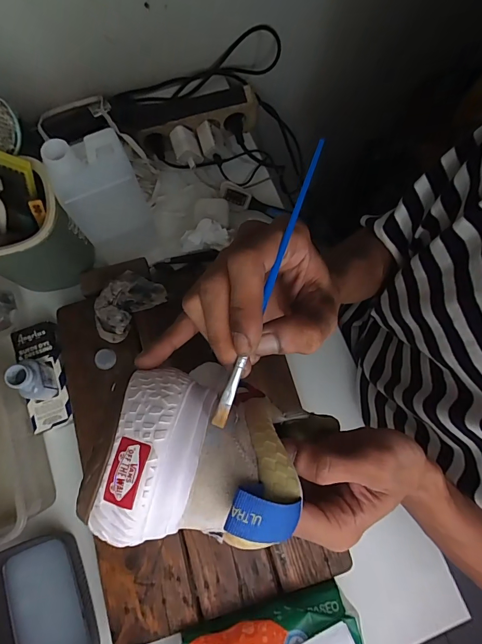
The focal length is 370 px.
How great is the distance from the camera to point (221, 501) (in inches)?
7.05

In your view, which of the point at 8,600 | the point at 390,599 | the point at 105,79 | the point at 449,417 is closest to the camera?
the point at 449,417

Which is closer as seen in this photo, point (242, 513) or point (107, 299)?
point (242, 513)

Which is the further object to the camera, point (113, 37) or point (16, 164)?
point (113, 37)

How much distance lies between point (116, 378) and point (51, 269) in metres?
0.18

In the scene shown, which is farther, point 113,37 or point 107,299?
point 113,37

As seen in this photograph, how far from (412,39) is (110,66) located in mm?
665

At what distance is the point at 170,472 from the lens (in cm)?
17.7

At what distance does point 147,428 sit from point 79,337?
365mm

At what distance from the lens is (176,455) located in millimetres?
180

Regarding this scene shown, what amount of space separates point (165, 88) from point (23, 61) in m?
0.21

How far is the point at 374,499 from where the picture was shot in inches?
8.79

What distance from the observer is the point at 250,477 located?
0.18 m

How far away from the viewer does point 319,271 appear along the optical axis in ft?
0.75

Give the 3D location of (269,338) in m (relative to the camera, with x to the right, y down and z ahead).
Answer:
(0.015, 0.009, 0.194)

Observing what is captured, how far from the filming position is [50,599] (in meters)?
0.47

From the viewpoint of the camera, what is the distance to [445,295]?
318mm

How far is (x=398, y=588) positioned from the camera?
49.3cm

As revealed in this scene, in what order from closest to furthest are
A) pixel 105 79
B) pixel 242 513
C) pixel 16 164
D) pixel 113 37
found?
pixel 242 513, pixel 16 164, pixel 113 37, pixel 105 79

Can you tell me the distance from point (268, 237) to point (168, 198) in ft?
1.43

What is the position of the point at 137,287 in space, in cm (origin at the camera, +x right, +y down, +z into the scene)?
(-13.7, -4.5, 48.9)

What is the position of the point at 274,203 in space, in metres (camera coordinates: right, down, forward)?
(0.054, -0.190, 0.590)

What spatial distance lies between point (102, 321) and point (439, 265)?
39.2 centimetres
